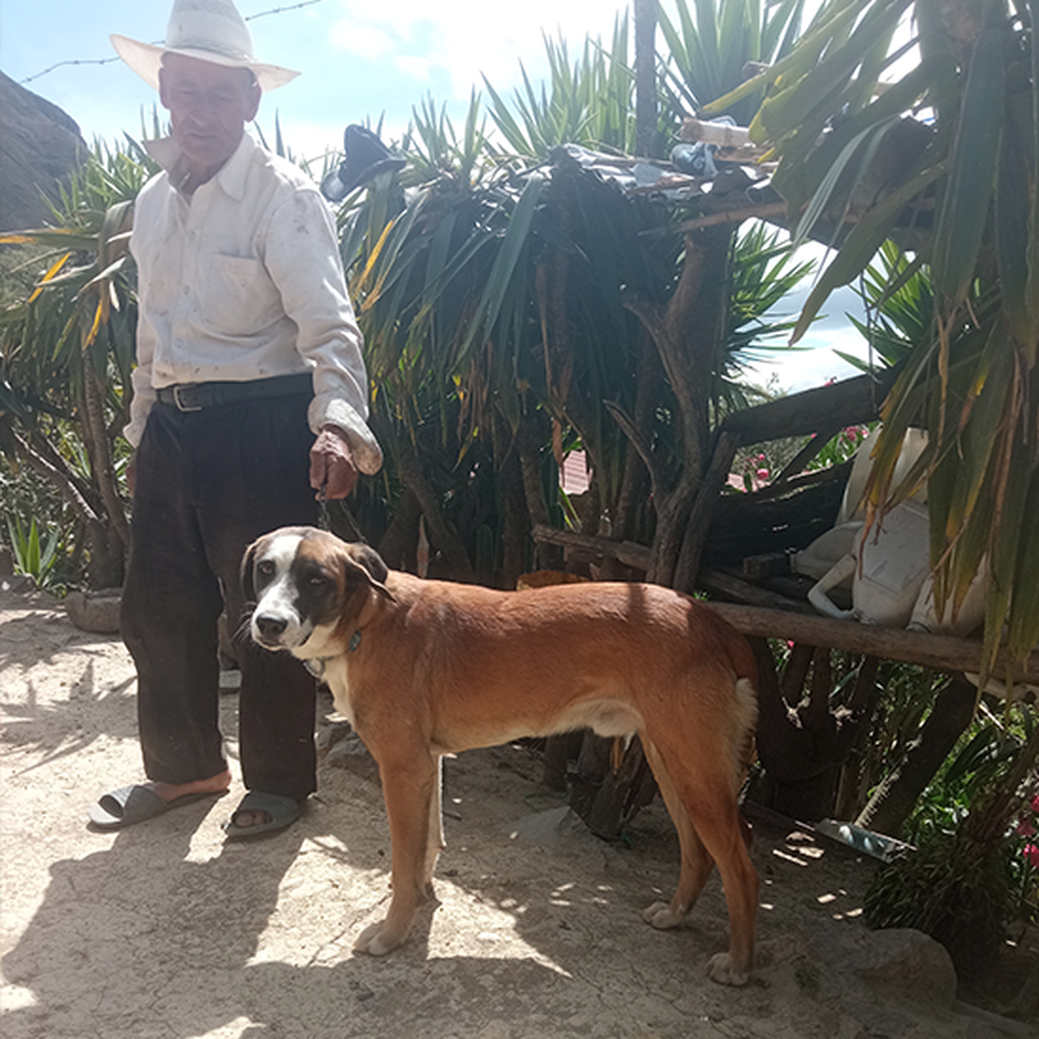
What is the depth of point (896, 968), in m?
2.604
